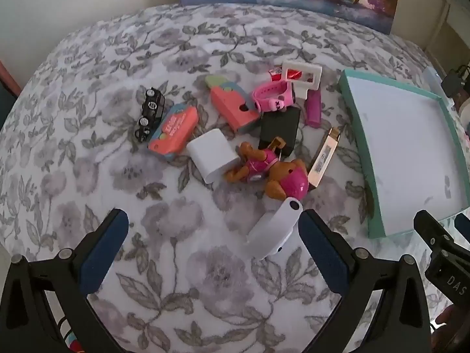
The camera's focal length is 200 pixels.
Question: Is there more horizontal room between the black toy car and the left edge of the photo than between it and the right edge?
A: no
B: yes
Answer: A

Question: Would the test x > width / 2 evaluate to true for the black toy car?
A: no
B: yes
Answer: A

